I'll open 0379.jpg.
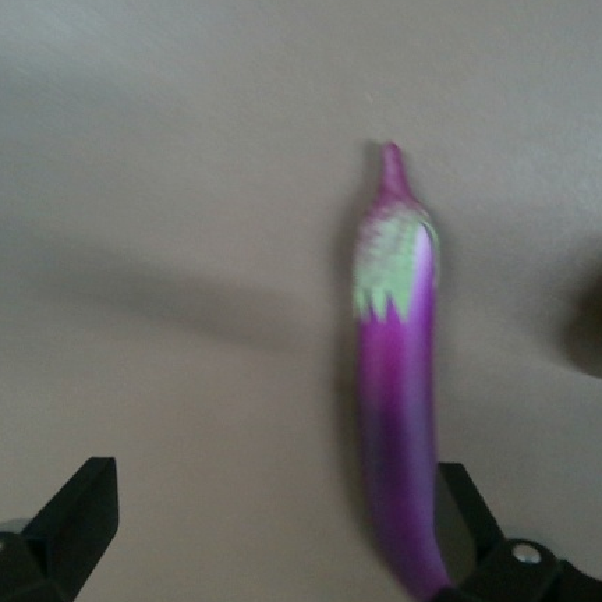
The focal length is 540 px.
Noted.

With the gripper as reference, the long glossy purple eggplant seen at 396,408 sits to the right.
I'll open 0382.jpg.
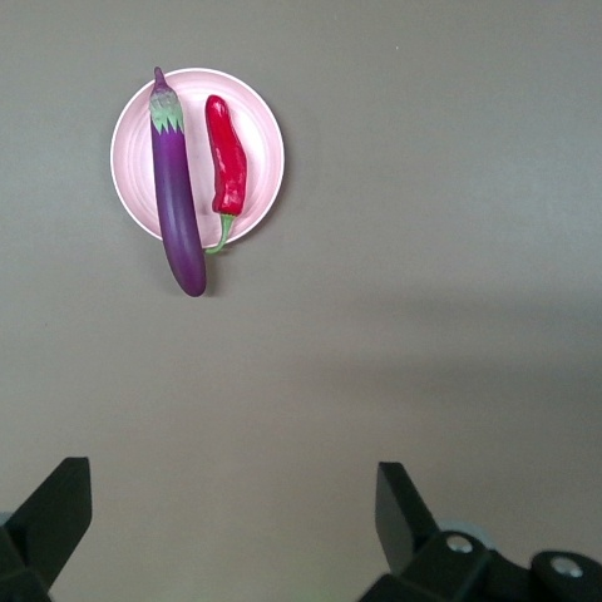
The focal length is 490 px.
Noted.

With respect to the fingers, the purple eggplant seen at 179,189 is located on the left.
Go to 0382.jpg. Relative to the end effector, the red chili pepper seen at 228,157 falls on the left.
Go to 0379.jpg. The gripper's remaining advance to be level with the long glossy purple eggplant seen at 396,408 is 8 cm.
